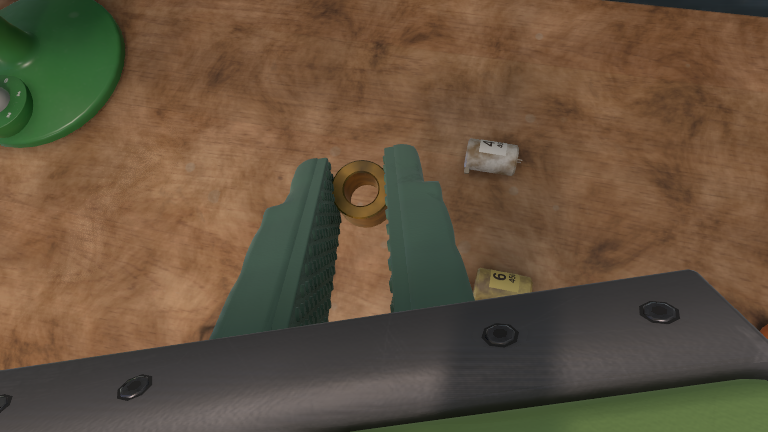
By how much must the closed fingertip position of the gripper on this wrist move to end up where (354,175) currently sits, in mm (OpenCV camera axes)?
(-2, -2, -4)

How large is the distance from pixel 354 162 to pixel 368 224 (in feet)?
0.076

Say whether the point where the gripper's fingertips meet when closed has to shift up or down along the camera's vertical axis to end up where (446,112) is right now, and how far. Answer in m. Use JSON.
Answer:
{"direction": "up", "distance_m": 0.100}

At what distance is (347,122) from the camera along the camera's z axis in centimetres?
56.4

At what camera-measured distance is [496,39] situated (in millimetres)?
578

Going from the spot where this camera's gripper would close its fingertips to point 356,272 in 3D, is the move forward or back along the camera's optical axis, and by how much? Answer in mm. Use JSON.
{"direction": "forward", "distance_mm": 327}

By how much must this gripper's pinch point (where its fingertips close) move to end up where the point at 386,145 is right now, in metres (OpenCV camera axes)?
(0.011, -0.064, 0.366)

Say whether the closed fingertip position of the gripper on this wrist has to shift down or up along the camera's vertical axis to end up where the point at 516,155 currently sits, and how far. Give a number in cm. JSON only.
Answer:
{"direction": "up", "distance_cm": 4.7}

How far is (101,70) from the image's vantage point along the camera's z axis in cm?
59.6

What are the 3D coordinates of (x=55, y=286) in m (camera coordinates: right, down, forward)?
(-0.344, 0.074, 0.539)

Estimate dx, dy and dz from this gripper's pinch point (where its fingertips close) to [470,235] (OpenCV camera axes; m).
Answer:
(0.094, 0.031, 0.327)

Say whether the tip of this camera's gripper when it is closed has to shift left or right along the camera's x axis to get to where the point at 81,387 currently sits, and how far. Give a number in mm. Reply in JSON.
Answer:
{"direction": "left", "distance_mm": 35}

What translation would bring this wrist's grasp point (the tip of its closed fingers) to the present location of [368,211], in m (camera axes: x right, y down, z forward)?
(0.003, 0.010, -0.009)

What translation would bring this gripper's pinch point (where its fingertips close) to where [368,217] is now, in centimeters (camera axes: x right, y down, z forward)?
(0.3, 1.2, -0.9)

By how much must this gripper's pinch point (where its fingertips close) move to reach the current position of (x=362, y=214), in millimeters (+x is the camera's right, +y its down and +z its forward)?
(1, 11, -9)

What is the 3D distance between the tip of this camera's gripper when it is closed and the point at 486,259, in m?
0.341

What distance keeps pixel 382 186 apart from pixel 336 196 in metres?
0.016

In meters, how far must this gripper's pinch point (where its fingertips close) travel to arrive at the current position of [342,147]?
0.378

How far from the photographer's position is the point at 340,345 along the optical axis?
7.2 centimetres

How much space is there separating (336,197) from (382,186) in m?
0.016
